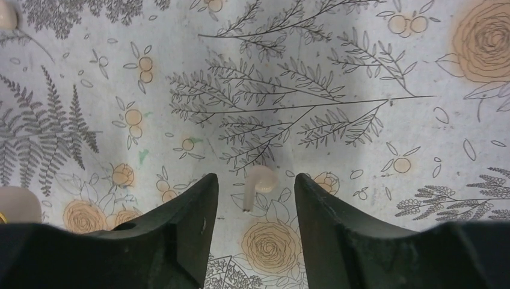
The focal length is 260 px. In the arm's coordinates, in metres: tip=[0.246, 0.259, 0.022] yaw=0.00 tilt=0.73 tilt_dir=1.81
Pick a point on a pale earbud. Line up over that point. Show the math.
Pale earbud: at (261, 180)
Spot straight below the gripper: (262, 171)
Offset right in the picture ≈ -0.001 m
Offset up in the picture ≈ -0.007 m
Picture right, in the arm's axes = (cos(yaw), sin(yaw)) = (cos(0.00), sin(0.00)) = (1.000, 0.000)
Picture up, in the arm's axes = (-sin(yaw), cos(yaw)) = (0.000, 1.000)
Move = offset right · picture right + offset up · picture up = -0.001 · (1.000, 0.000) + (-0.007) · (0.000, 1.000) = (-0.001, -0.007) m
New position = tip + move = (0.246, 0.259) + (-0.001, -0.007) = (0.245, 0.252) m
Length of the move = √((-0.001)² + (-0.007)²) = 0.007 m
Already lined up (within 0.02 m)? 0.007 < 0.02, so yes
